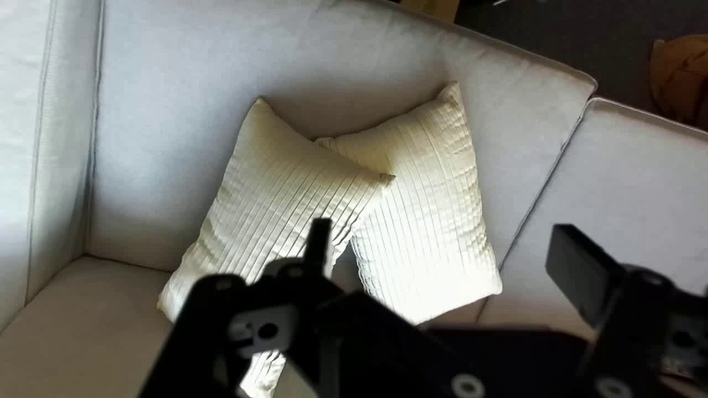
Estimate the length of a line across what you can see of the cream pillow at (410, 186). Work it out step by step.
Real size ≈ 37.1 cm
Edges: (389, 120), (451, 309)
Size in pixels = sqrt((451 - 389)^2 + (309 - 120)^2) = 199 px
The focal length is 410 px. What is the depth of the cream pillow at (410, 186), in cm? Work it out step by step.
Distance = focal length * real size / size in pixels = 410 * 37.1 / 199 = 76.4 cm
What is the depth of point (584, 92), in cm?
76.3
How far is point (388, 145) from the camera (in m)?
0.67
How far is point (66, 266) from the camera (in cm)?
77.7
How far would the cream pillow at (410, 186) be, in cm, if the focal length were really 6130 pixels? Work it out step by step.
Distance = focal length * real size / size in pixels = 6130 * 37.1 / 199 = 1142.8 cm
